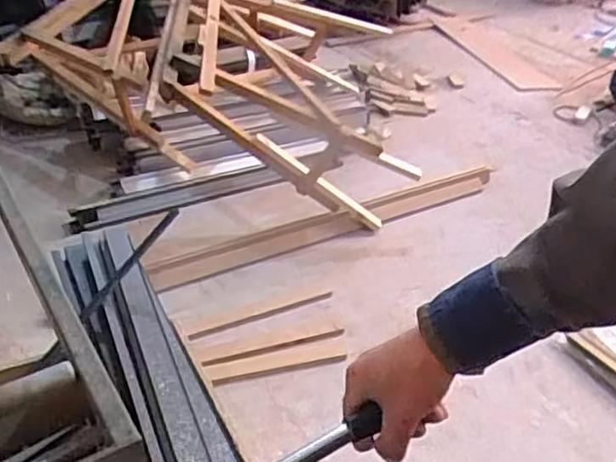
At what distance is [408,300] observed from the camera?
2116mm

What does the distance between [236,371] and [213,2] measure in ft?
5.087

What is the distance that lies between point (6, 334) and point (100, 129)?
1013 millimetres

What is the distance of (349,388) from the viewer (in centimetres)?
55.7

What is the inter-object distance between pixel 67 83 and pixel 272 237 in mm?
1061

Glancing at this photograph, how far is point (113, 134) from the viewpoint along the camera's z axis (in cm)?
263.8

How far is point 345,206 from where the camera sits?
8.126 ft

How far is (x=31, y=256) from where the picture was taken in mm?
1049

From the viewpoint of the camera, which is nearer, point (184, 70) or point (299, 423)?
point (299, 423)

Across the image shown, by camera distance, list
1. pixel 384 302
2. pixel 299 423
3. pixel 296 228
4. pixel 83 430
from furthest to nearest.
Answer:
pixel 296 228, pixel 384 302, pixel 299 423, pixel 83 430

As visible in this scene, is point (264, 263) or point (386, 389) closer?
point (386, 389)

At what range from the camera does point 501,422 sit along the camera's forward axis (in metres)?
1.645

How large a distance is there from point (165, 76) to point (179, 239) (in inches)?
21.32

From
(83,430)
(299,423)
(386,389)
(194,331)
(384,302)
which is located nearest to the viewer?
(386,389)

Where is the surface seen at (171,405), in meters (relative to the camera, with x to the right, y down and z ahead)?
(-0.221, 0.282, 1.082)

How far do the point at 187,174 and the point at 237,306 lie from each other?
29.70 inches

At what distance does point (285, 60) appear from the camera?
271.1cm

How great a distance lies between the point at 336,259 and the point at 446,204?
0.608 m

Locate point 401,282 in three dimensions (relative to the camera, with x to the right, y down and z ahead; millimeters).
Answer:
(338, 186, 2385)

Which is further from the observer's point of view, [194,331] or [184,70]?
[184,70]

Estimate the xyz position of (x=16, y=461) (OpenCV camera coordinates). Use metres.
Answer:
(-0.544, 0.431, 1.256)

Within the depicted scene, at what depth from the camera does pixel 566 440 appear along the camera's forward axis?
5.431 feet

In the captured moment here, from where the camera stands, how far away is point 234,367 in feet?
5.987
